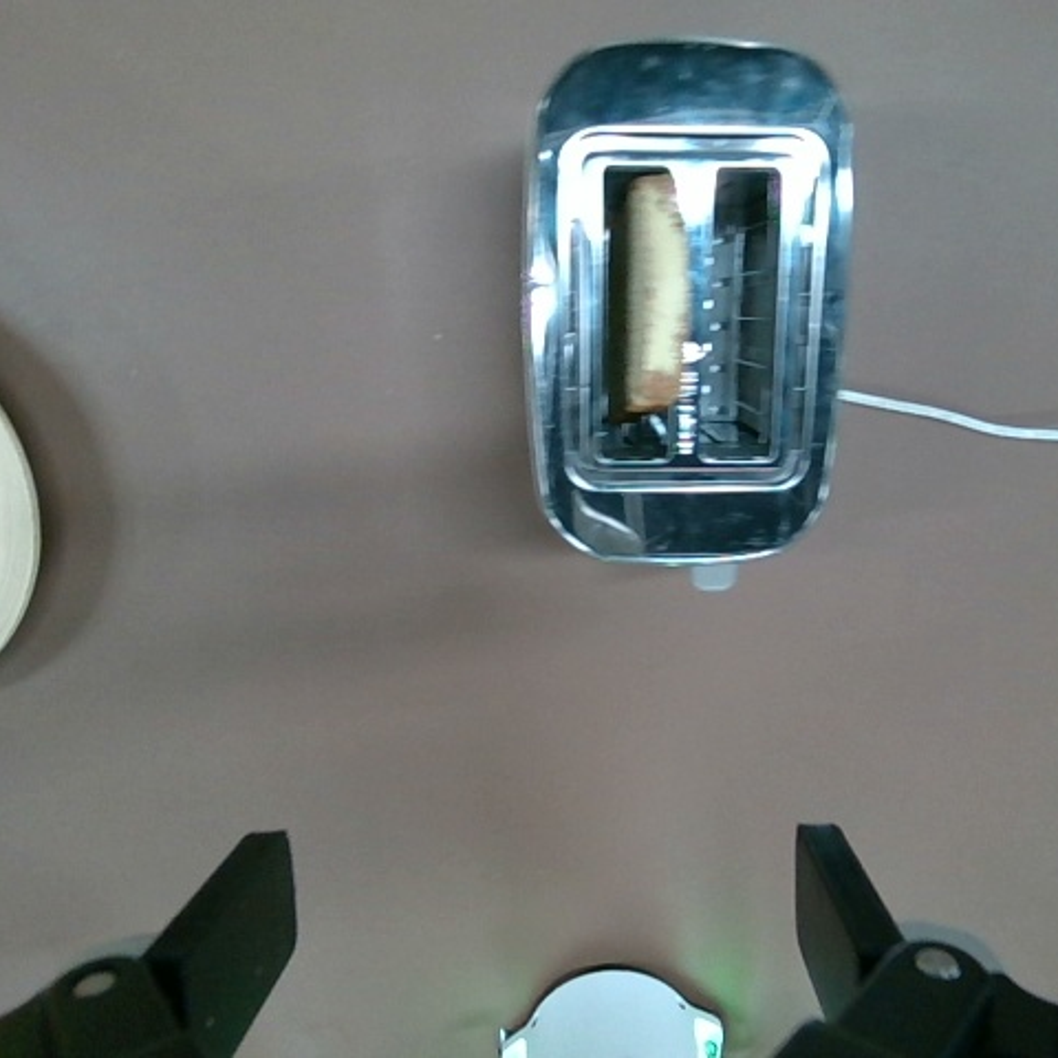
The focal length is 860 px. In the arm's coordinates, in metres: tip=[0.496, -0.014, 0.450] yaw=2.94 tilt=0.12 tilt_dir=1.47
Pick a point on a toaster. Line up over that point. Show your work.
Toaster: pixel (686, 300)
Going straight down, the gripper lands at: (568, 522)
Error right in the image ~ 0.059 m
Error up in the image ~ 0.108 m
Image right, in the arm's axes = (cos(yaw), sin(yaw)) = (cos(2.94), sin(2.94)) = (-0.980, 0.200)
Image up, in the arm's axes = (-sin(yaw), cos(yaw)) = (-0.200, -0.980)
Move = error right * image right + error up * image up = 0.059 * (-0.980, 0.200) + 0.108 * (-0.200, -0.980) = (-0.079, -0.094) m
Goal = tip + move = (0.496, -0.014) + (-0.079, -0.094) = (0.417, -0.108) m
Distance to move = sqrt((-0.079)**2 + (-0.094)**2) = 0.123 m
Already lined up (within 0.02 m)? 0.123 >= 0.02, so no
